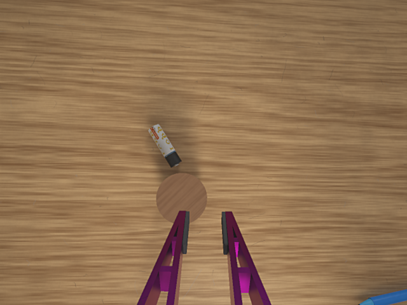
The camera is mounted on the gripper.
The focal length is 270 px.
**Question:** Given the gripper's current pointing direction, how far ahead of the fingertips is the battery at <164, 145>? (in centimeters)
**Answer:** About 15.6 centimeters, forward only.

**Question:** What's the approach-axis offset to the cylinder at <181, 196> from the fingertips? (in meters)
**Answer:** The cylinder at <181, 196> is 0.087 meters ahead.

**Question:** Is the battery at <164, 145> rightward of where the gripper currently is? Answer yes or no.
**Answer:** No.

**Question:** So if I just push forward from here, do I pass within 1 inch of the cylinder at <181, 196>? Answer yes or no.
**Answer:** No.

